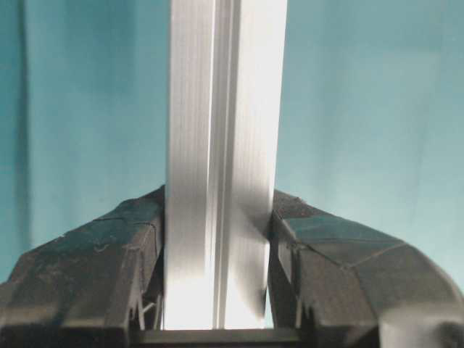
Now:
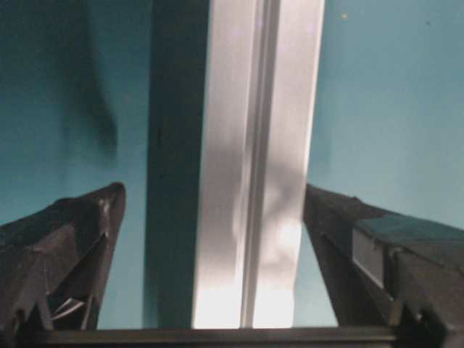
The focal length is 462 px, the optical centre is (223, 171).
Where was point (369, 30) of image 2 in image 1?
[305, 34]
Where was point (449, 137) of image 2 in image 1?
[344, 86]
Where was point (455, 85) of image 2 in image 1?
[346, 61]
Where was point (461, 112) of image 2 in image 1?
[349, 73]
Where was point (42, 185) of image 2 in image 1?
[150, 106]
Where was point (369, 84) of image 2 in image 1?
[305, 60]
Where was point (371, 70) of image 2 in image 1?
[306, 53]
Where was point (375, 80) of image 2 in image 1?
[308, 58]
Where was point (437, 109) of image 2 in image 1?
[338, 72]
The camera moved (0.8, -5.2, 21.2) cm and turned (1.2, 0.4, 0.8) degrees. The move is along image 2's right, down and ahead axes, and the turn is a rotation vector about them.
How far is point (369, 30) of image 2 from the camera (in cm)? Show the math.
Match in image 1: (305, 34)
Lens distortion: small
With the camera's turn undone = (305, 34) rotated by (-1.2, -0.4, -0.8) degrees = (299, 44)
Shift in x = 299 - 369 = -70 px
Pixels from centre = 299 - 223 = 76 px
Depth = (focal length * move right - pixels from centre * move ahead) / shift = (462 * 0.8 - 76 * 21.2) / (-70) = (369.6 - 1611.2) / (-70) = -1241.6 / (-70) = 17.7 cm
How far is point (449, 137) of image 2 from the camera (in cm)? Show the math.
Match in image 1: (344, 86)
Lens distortion: small
With the camera's turn undone = (344, 86) rotated by (-1.2, -0.4, -0.8) degrees = (339, 94)
Shift in x = 339 - 449 = -110 px
Pixels from centre = 339 - 223 = 116 px
Depth = (focal length * move right - pixels from centre * move ahead) / shift = (462 * 0.8 - 116 * 21.2) / (-110) = (369.6 - 2459.2) / (-110) = -2089.6 / (-110) = 19.0 cm
